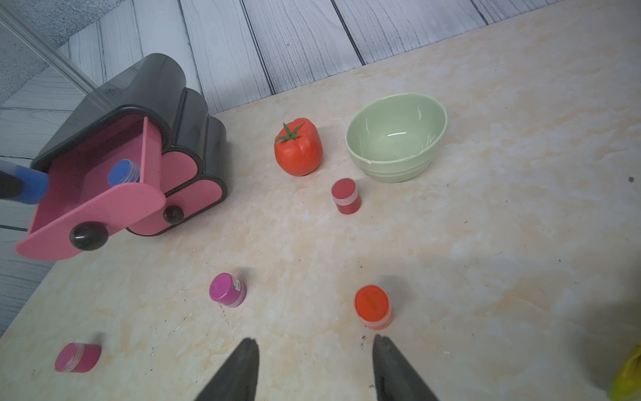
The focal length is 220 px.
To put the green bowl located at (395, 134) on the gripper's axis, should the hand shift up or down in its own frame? up
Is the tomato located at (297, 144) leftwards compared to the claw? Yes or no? yes
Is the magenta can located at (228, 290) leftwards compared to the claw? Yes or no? yes
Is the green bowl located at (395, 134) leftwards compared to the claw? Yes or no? no
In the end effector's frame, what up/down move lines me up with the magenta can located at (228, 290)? down by 10.5 cm
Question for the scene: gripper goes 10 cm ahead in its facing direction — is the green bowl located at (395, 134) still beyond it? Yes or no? yes
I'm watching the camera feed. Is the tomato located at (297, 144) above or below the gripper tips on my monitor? above
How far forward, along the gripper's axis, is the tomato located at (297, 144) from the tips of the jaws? approx. 25.7 cm
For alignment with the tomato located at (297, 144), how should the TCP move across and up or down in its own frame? left by 2.9 cm / up by 2.7 cm
